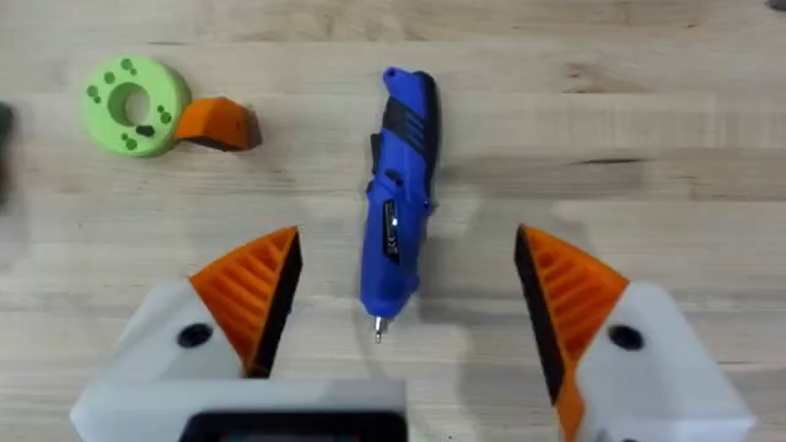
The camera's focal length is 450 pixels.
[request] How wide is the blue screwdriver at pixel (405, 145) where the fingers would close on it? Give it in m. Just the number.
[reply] 0.051
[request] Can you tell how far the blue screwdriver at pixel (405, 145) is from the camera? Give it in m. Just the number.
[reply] 0.356
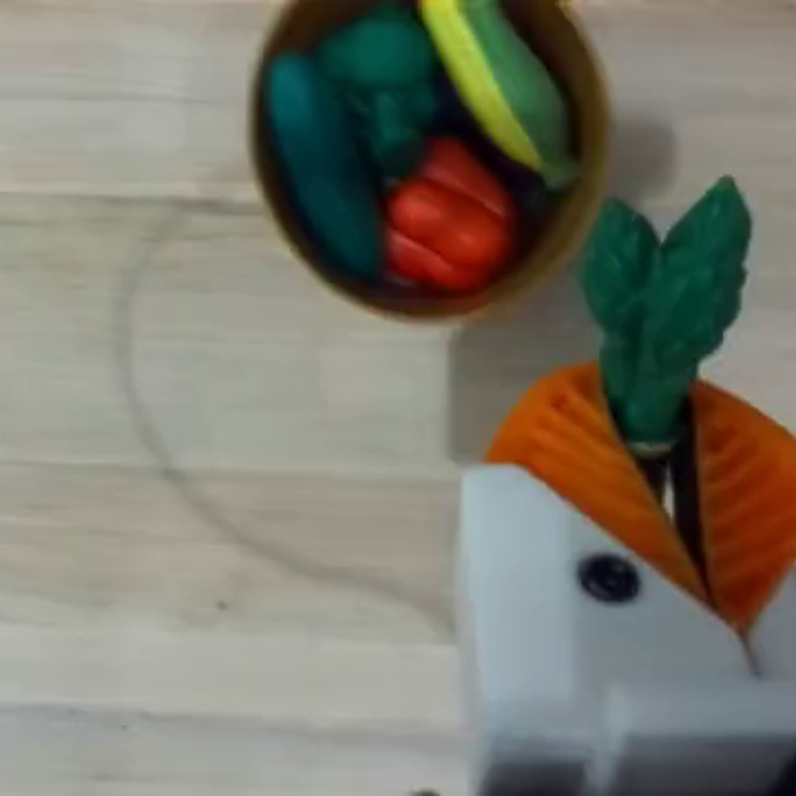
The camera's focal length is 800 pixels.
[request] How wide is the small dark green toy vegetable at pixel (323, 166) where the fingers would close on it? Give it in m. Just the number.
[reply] 0.031
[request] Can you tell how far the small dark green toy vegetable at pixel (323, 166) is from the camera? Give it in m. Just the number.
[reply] 0.331
